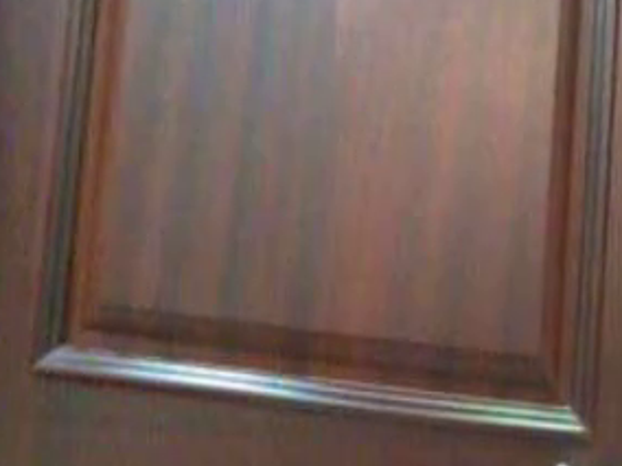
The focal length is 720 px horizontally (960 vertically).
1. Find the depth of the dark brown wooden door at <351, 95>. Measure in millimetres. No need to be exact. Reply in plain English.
The z-distance from the camera to the dark brown wooden door at <351, 95> is 596 mm.
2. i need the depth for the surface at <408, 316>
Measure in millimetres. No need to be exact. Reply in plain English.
The surface at <408, 316> lies at roughly 567 mm from the camera.
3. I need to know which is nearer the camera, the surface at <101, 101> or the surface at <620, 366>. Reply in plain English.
When the surface at <101, 101> and the surface at <620, 366> are compared by distance to the camera, the closer is the surface at <620, 366>.
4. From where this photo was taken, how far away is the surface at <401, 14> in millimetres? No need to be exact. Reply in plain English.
Along the camera's viewing axis, the surface at <401, 14> is 596 mm out.
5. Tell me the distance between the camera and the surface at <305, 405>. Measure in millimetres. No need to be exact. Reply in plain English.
Along the camera's viewing axis, the surface at <305, 405> is 569 mm out.
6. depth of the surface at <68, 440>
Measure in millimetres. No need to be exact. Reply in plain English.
In camera coordinates, the surface at <68, 440> has a depth of 604 mm.
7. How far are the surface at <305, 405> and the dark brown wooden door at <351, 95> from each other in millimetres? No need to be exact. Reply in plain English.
The 3D distance between the surface at <305, 405> and the dark brown wooden door at <351, 95> comes to 194 mm.
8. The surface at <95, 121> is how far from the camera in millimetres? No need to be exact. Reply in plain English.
By my estimate, the surface at <95, 121> is 631 mm from the camera.
